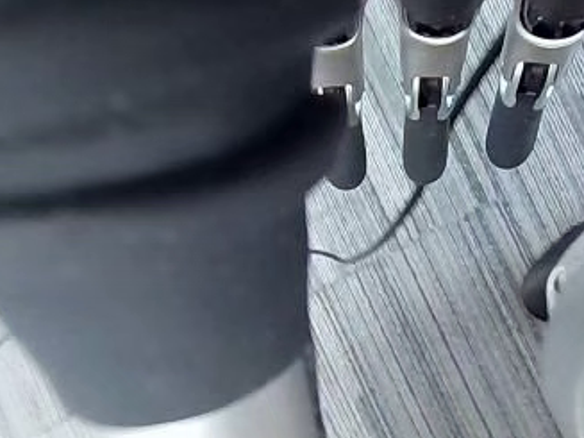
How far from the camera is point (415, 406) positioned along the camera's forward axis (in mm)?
576

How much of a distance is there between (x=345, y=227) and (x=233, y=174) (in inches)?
22.56

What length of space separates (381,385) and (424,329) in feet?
0.274

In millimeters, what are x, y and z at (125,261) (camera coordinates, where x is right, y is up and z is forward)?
(-14, -4, 48)

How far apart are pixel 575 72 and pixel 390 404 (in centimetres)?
39.8

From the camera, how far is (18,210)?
4.8cm

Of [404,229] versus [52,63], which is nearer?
[52,63]

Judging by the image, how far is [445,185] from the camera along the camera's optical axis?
572 millimetres

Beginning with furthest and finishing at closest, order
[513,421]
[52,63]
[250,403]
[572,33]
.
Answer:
[513,421] → [572,33] → [250,403] → [52,63]

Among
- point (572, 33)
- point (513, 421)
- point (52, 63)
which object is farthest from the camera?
point (513, 421)

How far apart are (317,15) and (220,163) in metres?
0.016

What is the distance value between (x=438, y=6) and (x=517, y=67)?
1.69 inches

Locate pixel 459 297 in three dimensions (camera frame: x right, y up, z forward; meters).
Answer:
(0.180, -0.084, 0.561)

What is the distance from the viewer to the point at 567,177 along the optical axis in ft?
1.713

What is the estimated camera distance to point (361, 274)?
1.999ft

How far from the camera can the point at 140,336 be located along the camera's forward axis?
52 mm

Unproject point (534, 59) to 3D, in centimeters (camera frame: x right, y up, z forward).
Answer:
(6.0, 3.9, 13.5)

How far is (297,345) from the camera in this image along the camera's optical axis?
2.64 inches

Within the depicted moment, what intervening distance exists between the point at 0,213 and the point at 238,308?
0.021m

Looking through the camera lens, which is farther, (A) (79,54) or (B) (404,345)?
(B) (404,345)

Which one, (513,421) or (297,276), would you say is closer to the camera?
(297,276)

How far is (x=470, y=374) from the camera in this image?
552mm

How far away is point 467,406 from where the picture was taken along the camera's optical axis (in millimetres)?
552
